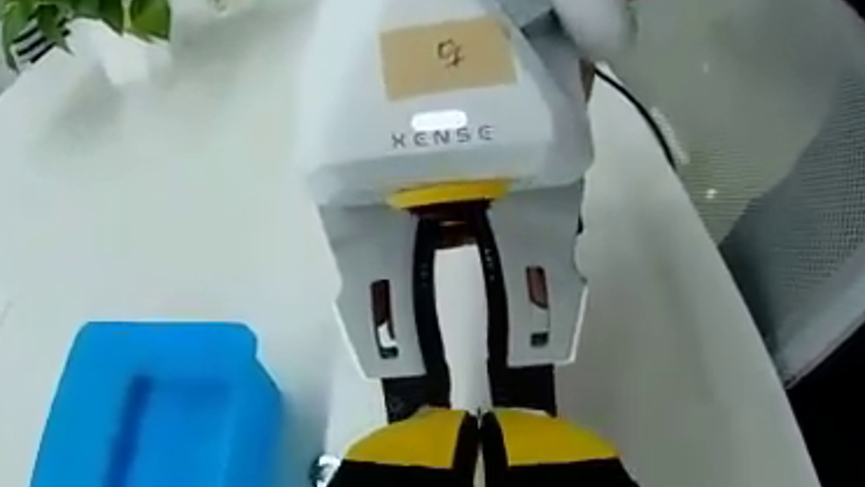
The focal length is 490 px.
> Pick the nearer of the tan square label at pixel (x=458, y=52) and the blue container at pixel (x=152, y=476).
the tan square label
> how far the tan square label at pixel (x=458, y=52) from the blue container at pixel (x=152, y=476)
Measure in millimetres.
approximately 266 mm
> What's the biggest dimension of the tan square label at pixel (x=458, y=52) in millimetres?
approximately 24 mm
